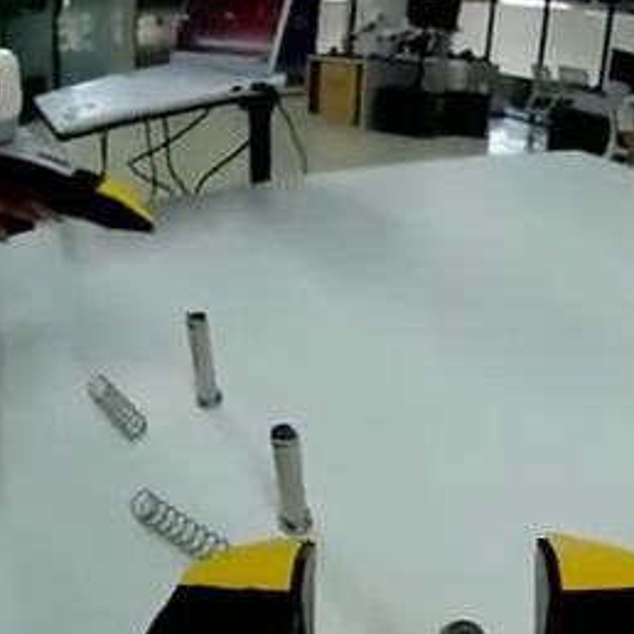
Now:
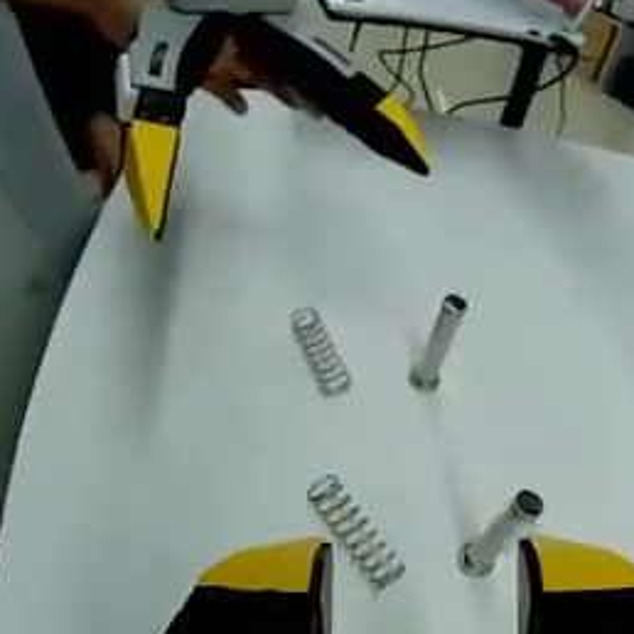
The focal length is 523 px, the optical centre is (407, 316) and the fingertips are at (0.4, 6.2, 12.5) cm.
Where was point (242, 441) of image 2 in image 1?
[74, 498]
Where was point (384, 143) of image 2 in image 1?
[111, 217]
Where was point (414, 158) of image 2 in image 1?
[137, 220]
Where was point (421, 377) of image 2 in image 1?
[205, 398]
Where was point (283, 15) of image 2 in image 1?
[9, 143]
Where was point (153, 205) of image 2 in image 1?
out of view
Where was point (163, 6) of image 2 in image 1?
out of view
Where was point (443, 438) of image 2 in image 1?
[237, 438]
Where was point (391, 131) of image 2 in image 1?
[113, 204]
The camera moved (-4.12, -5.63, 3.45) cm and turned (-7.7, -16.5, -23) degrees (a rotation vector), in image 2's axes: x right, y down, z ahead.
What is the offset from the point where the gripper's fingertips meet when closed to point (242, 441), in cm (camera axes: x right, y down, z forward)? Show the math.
In image 1: (74, 498)
Lens distortion: significant, but it mostly cancels in the depth
Without the rotation = (74, 498) rotated by (7.7, 16.5, 23) degrees = (235, 311)
Shift in y = 311 − 441 = -130 px
Pixels from centre = 311 − 316 = -5 px
Depth = (focal length × move down − pixels from centre × move ahead) ÷ shift = (523 × (-5.63) − (-5) × 3.45) ÷ (-130) = (-2944.49 − (-17.25)) ÷ (-130) = -2927.24 ÷ (-130) = 22.5 cm
Right of the camera ≈ -7.5 cm
Down from the camera ≈ 5.7 cm
From the fingertips = (right, down, depth) − fingertips = (-7.5, 5.7, 22.5) − (0.4, 6.2, 12.5) = (-7.9, -0.5, 10.0) cm
Would closing now pinch that exact spot? no
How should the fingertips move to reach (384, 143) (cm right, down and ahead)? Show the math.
In image 1: (111, 217)
Lens distortion: too large to triangulate
Depth ≈ 27.9 cm
Right of the camera ≈ -1.3 cm
Down from the camera ≈ -9.6 cm
From the fingertips = (right, down, depth) − fingertips = (-1.3, -9.6, 27.9) − (0.4, 6.2, 12.5) = (-1.7, -15.8, 15.4) cm
Would closing now pinch that exact spot? no
